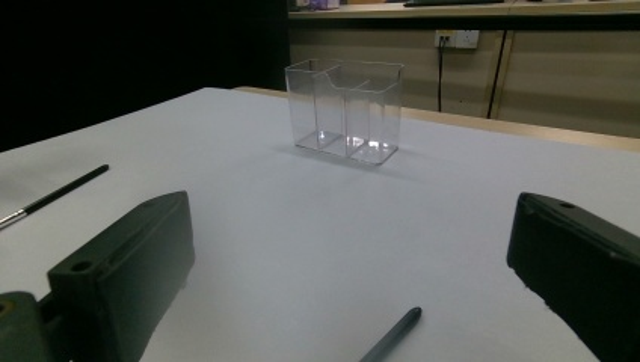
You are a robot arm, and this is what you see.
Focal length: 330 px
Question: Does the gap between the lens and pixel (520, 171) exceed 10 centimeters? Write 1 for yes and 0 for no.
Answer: 1

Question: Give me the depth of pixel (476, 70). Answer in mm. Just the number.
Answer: 1391

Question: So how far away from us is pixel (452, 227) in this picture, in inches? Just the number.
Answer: 10.8

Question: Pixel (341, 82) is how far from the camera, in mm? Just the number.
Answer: 408

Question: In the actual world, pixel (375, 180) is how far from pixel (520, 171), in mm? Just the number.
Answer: 153

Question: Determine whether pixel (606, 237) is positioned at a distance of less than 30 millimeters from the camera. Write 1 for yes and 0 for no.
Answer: 0

